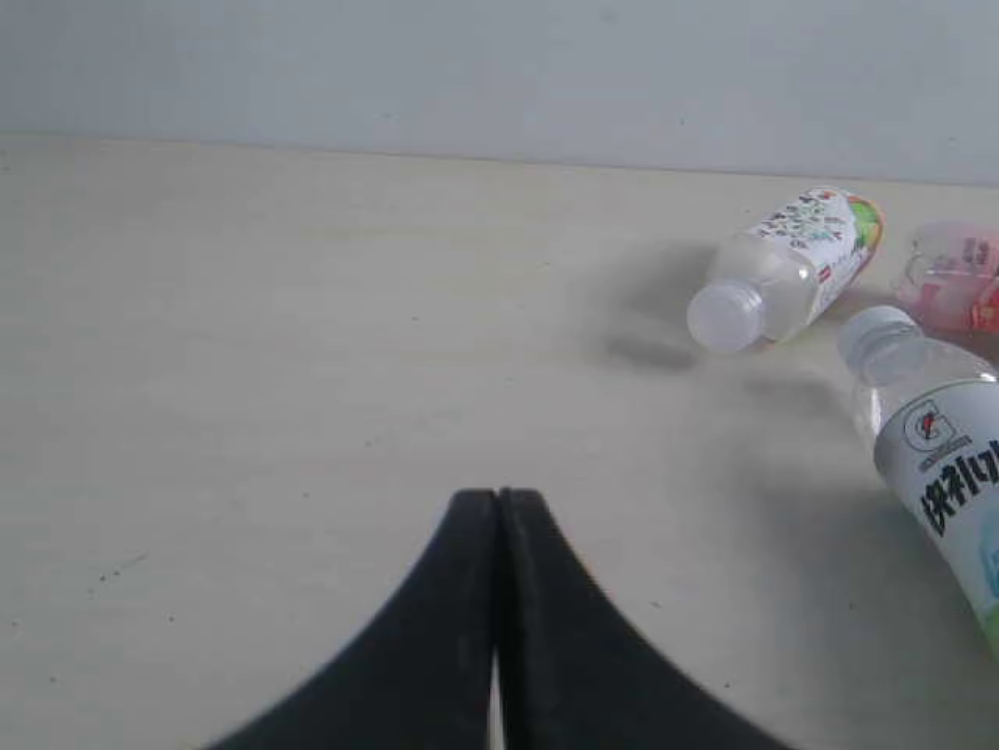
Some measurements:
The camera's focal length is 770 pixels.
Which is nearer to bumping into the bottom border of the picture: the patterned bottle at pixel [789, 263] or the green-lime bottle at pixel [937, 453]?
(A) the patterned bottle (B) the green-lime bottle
B
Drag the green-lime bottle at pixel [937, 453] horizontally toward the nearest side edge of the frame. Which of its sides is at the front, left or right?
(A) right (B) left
A
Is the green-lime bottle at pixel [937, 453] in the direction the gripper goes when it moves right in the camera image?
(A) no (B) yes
B
